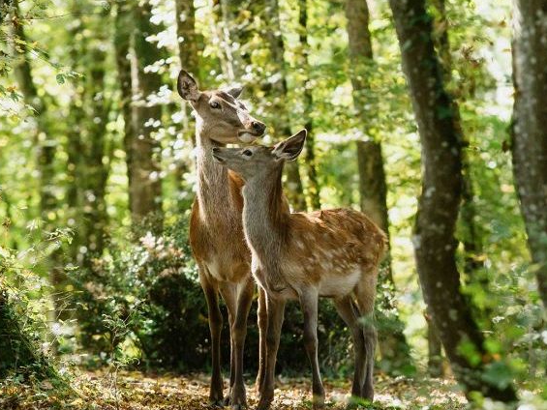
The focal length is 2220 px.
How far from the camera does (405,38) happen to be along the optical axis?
1304cm

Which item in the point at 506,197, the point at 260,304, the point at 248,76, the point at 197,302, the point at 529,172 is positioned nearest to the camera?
the point at 529,172

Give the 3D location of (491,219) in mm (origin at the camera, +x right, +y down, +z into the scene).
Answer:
(1289, 89, 13177)

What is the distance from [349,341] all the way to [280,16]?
7.36 meters

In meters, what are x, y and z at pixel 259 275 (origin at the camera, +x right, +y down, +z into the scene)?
(-0.12, 0.62, 19.67)

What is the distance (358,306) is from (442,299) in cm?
883

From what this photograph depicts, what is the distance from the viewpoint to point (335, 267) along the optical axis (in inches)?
803

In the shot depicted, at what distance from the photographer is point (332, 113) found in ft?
112

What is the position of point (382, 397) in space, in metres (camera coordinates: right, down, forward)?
(1.14, 2.02, 23.24)

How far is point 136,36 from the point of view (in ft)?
126

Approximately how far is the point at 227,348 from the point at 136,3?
482 inches

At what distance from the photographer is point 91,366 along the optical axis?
27882 millimetres

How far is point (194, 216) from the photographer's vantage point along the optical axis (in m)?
21.7

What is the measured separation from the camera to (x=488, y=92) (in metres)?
41.4

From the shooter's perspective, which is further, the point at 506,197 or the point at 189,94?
the point at 506,197

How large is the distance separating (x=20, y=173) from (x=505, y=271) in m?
44.7

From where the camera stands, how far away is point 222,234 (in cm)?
2079

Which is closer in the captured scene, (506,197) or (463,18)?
(463,18)

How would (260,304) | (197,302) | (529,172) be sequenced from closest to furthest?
(529,172) < (260,304) < (197,302)

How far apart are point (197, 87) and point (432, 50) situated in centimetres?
908

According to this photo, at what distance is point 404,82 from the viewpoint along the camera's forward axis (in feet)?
109

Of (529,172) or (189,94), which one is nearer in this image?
(529,172)

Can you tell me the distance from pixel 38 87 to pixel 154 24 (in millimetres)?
15046
